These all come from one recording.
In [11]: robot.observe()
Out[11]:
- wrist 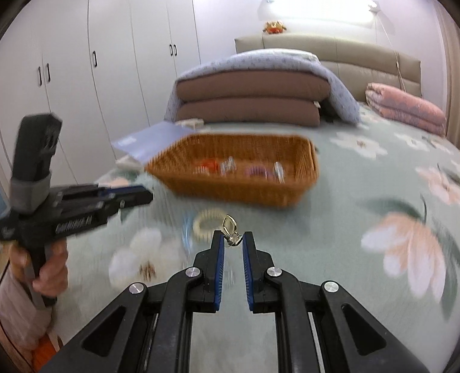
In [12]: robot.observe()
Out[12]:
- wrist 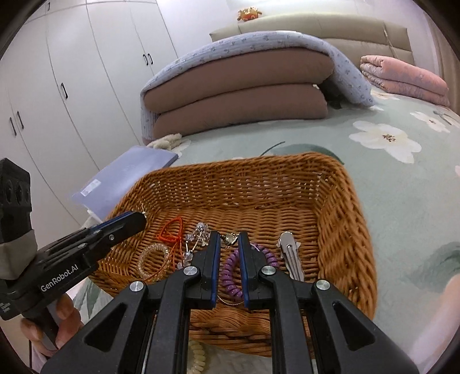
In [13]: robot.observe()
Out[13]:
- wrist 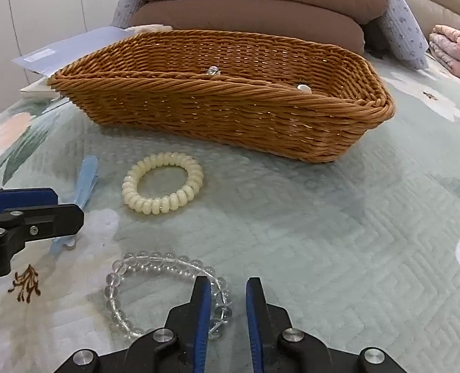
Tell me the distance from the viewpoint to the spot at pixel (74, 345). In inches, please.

That's 3.8in.

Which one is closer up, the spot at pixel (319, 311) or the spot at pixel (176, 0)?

Pretty sure it's the spot at pixel (319, 311).

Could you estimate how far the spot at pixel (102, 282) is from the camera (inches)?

I'd say 4.9in.

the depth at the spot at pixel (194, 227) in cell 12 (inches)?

I'd estimate 8.6in.

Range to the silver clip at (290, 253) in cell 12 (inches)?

I'd estimate 5.7in.

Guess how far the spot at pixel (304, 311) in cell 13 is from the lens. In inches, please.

4.5in from the camera.

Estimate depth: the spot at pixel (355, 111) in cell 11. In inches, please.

Depth: 22.2in.

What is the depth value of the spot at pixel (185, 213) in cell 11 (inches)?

11.7in.

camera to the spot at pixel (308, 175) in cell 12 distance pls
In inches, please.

Around 7.3in.

